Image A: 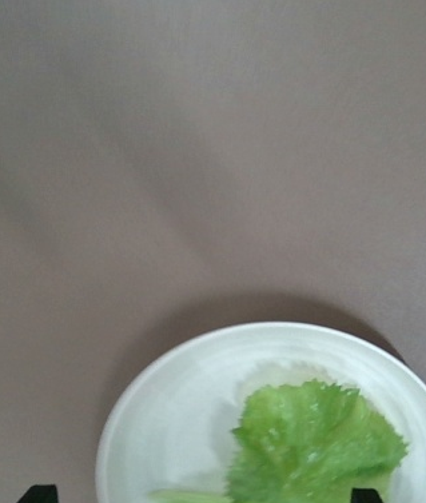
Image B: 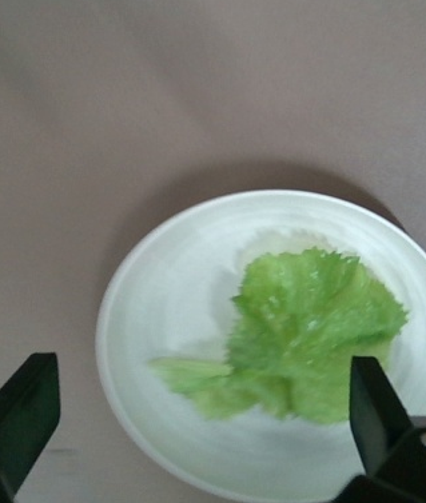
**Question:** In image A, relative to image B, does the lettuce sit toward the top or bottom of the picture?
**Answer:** bottom

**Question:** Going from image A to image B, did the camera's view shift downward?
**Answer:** yes

